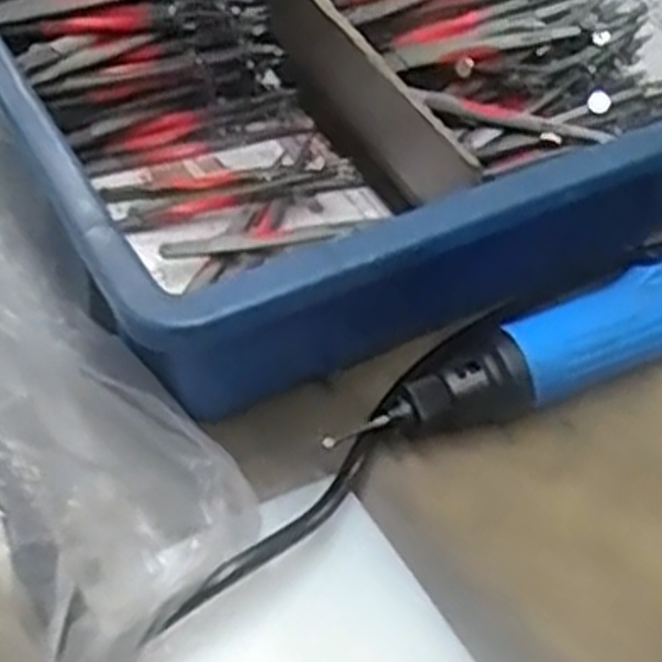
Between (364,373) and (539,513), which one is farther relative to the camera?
(364,373)

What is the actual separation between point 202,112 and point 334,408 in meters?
0.17

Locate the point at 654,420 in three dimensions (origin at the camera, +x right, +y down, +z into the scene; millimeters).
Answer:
(126, 35, 419)

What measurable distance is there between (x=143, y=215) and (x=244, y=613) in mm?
192

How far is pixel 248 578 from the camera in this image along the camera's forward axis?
0.35 metres

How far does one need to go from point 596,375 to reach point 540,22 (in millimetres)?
153

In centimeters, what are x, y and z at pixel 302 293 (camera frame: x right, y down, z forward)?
(-0.9, -1.2, 36.5)

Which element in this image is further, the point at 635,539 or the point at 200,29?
the point at 200,29

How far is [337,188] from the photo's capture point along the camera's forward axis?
0.49m

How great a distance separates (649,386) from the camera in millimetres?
428

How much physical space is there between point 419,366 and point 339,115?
15.8 cm

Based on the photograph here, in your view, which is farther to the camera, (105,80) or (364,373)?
(105,80)

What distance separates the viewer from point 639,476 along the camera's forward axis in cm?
40.1

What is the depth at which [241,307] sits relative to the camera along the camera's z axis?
0.35 m

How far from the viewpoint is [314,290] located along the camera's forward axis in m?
0.37

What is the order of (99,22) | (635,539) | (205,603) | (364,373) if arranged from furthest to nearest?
(99,22) > (364,373) > (635,539) > (205,603)

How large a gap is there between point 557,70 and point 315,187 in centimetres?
11.5

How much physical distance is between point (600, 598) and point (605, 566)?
1.3cm

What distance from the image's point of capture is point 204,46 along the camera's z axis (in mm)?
500

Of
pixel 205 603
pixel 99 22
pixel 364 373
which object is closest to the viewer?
pixel 205 603

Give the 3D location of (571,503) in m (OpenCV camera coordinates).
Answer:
(0.087, 0.063, 0.392)

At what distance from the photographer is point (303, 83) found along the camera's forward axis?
53.4 cm

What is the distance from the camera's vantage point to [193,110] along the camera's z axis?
50.5 centimetres
